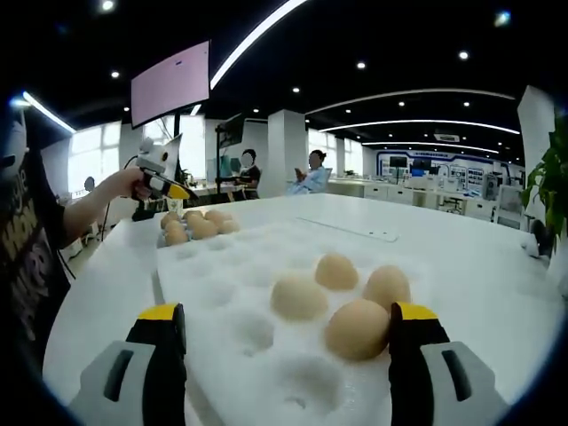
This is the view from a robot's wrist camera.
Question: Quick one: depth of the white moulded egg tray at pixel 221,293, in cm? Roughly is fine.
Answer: 15 cm

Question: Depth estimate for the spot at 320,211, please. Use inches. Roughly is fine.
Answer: 26 in

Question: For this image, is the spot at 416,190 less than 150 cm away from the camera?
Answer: no

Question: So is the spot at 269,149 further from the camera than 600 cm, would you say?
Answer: no

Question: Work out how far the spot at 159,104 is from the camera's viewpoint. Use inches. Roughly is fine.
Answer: 28 in

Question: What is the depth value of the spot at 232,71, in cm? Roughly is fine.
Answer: 252 cm

